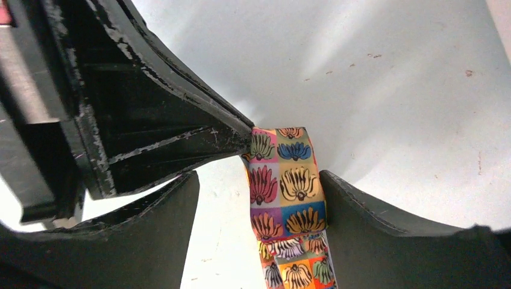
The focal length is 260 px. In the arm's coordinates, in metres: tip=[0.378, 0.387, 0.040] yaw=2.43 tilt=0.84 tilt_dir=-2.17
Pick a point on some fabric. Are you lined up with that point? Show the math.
Fabric: at (288, 206)
Going straight down, the gripper lands at: (256, 176)
Gap right in the image ~ 0.019 m
Gap up in the image ~ -0.011 m
Image right, in the arm's axes = (cos(yaw), sin(yaw)) = (cos(2.43), sin(2.43)) = (-0.757, 0.653)
Image up, in the arm's axes = (-sin(yaw), cos(yaw)) = (-0.653, -0.757)
Move = gap right * image right + gap up * image up = 0.019 * (-0.757, 0.653) + (-0.011) * (-0.653, -0.757) = (-0.007, 0.021) m
Target = tip + move = (0.378, 0.387) + (-0.007, 0.021) = (0.371, 0.408) m
Length of the move = sqrt((-0.007)**2 + 0.021**2) = 0.022 m
Lined up (within 0.02 m)? 0.022 >= 0.02, so no
